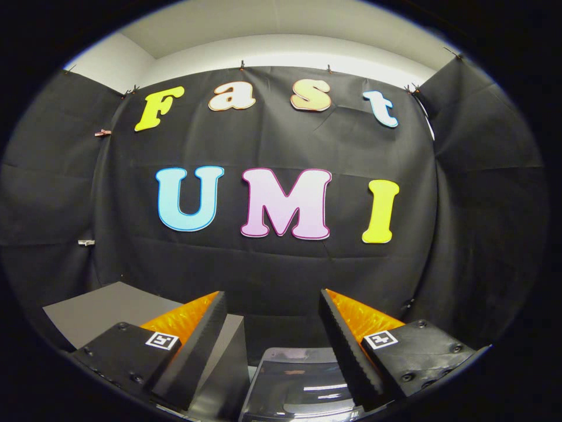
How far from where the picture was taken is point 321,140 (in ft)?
2.459

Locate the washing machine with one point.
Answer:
(300,381)

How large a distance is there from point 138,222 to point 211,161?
473 mm

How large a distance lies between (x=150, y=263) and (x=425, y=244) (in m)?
1.367

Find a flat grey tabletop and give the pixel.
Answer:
(100, 310)

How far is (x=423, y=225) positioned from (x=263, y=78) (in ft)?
3.810

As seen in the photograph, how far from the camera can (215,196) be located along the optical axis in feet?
2.391

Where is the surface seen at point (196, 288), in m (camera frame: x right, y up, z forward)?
(-0.371, -0.392, 0.726)

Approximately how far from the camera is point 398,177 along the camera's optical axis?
2.515 feet

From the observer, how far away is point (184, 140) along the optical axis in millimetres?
720

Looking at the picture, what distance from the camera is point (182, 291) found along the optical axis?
2.370 feet

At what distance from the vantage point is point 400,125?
76.8cm

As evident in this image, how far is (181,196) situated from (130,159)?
39.8 cm

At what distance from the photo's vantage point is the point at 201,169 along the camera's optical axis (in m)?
0.724

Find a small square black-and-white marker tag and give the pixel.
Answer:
(162, 340)

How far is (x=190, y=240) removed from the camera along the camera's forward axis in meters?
0.724

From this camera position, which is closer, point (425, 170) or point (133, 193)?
point (133, 193)

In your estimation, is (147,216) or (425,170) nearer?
(147,216)

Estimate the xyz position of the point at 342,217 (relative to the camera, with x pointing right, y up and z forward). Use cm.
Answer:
(25.1, -3.0, 75.3)
